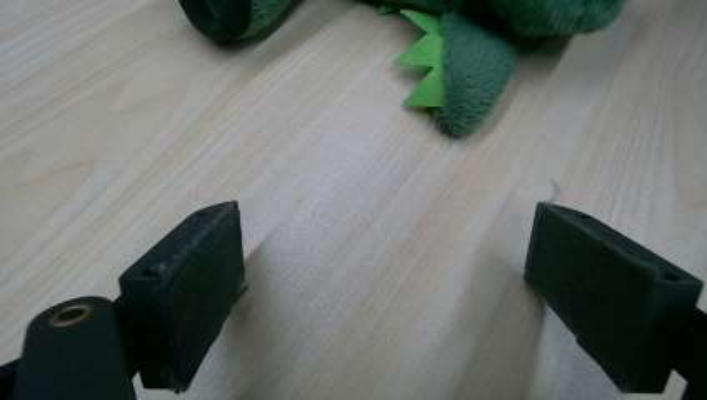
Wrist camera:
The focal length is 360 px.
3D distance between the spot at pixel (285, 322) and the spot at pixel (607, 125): 5.0 inches.
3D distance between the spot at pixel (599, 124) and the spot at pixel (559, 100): 0.6 inches.
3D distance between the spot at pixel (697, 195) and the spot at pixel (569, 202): 1.6 inches.
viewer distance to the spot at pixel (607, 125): 5.1 inches.
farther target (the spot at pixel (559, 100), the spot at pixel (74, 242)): The spot at pixel (559, 100).
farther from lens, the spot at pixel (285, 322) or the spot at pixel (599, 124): The spot at pixel (599, 124).
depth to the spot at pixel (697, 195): 4.5 inches.
